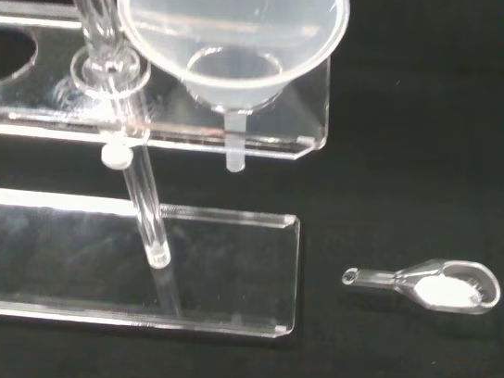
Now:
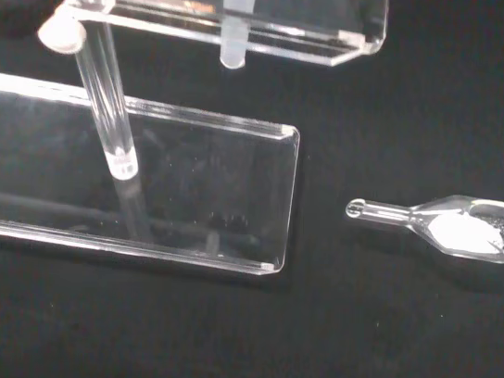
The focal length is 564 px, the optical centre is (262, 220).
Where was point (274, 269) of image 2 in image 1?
[286, 331]
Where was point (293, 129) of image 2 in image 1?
[294, 217]
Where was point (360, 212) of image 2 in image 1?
[354, 279]
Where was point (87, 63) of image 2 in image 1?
[132, 177]
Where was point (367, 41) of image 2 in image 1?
[316, 140]
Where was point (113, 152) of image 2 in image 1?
[151, 245]
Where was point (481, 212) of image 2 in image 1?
[455, 272]
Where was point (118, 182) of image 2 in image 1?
[154, 271]
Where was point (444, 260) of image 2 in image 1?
[430, 315]
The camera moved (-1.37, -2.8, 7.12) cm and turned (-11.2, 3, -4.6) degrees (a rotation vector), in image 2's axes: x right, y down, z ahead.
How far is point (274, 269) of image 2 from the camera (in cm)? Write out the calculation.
Match in image 1: (286, 331)
Lens distortion: small
Without the rotation = (286, 331) rotated by (11.2, -3, 4.6) degrees = (252, 220)
Parallax in y = 220 − 269 = -49 px
Pixels from centre = 220 − 220 = 0 px
Depth = (focal length × move down − pixels from centre × move ahead) / parallax = (564 × (-2.8) − 0 × 7.12) / (-49) = (-1579.2 − 0) / (-49) = -1579.2 / (-49) = 32.2 cm
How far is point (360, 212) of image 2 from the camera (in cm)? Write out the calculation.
Match in image 1: (354, 279)
Lens distortion: small
Without the rotation = (354, 279) rotated by (11.2, -3, 4.6) degrees = (323, 174)
Parallax in y = 174 − 212 = -38 px
Pixels from centre = 174 − 220 = -46 px
Depth = (focal length × move down − pixels from centre × move ahead) / parallax = (564 × (-2.8) − (-46) × 7.12) / (-38) = (-1579.2 − (-327.52)) / (-38) = -1251.68 / (-38) = 32.9 cm
